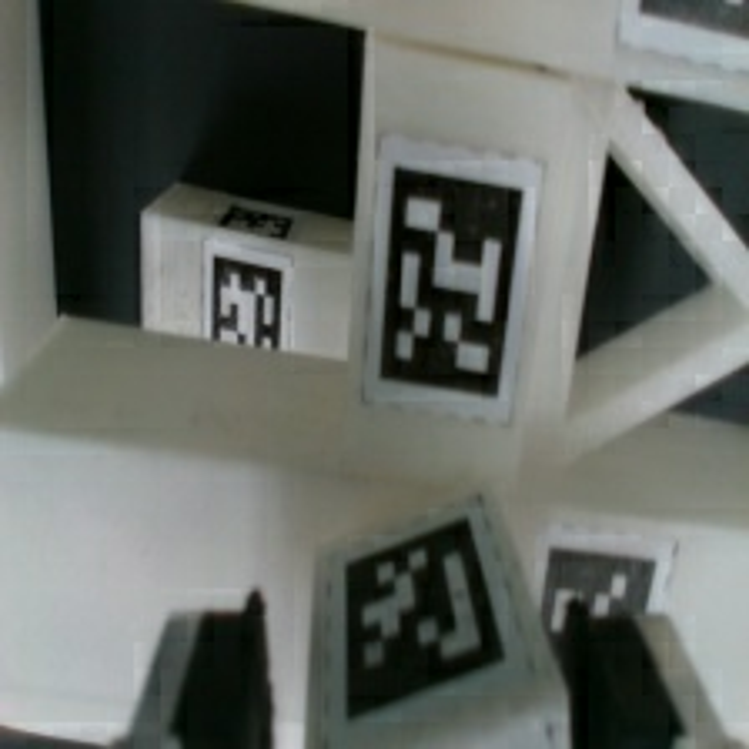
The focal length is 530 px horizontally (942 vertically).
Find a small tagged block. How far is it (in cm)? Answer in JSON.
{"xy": [426, 636], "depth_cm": 7.2}
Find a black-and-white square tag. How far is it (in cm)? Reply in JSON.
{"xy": [453, 229], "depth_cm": 8.4}
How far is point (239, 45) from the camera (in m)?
0.171
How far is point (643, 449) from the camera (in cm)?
11.1
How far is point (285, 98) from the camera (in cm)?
17.5
